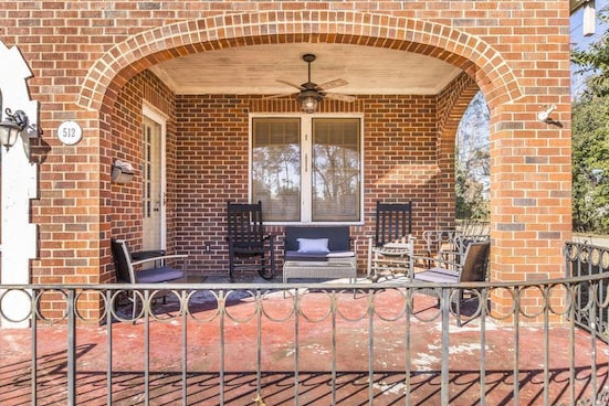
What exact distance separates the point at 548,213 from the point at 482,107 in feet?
49.1

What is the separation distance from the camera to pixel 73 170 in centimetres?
378

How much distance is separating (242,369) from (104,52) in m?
3.06

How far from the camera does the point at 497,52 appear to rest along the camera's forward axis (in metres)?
3.81

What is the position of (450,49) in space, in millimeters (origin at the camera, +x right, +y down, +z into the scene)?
(1361, -1437, 3845)

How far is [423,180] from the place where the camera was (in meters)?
6.76

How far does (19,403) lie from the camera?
7.62ft

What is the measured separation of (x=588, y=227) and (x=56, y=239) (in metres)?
17.6

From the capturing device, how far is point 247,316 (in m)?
4.07

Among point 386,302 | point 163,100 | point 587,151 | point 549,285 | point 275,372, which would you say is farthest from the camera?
point 587,151

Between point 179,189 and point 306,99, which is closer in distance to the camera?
point 306,99

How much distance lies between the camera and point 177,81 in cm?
631

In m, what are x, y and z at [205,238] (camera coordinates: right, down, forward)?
(-1.62, 0.59, 6.72)

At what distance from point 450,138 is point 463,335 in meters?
3.88

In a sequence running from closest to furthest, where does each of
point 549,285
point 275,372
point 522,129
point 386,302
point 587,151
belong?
point 549,285, point 275,372, point 522,129, point 386,302, point 587,151

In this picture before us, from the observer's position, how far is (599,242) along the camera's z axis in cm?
1297

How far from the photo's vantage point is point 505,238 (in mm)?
3770

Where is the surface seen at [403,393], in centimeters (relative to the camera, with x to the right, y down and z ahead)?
(59, 113, 241)

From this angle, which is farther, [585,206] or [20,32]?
[585,206]

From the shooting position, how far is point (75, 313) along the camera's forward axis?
1.98 m

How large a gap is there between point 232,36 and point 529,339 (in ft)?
12.2

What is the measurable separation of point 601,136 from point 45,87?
51.2 ft

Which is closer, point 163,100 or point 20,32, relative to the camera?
point 20,32
